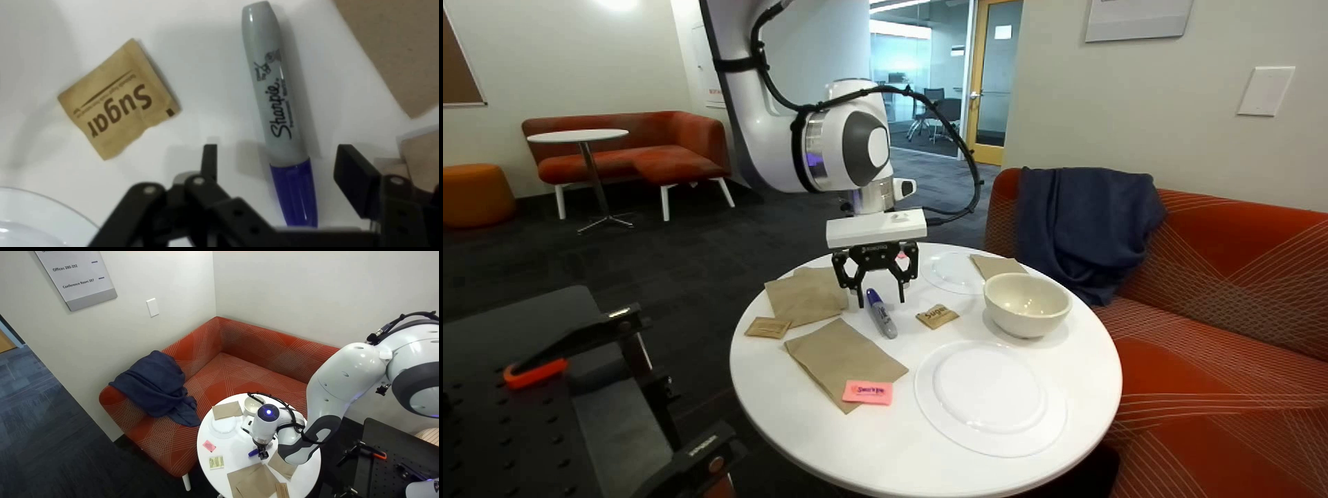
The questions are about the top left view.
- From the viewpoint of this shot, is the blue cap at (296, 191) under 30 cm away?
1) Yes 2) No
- 1
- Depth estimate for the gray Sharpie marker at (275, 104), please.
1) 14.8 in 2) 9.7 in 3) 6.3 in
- 3
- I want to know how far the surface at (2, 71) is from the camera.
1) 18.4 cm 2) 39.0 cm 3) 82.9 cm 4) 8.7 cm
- 1
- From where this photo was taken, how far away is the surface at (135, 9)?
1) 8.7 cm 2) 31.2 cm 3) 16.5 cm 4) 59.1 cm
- 3
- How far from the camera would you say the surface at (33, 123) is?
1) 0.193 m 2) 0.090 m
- 1
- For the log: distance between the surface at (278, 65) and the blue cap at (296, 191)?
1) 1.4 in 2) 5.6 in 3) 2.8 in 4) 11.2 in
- 3
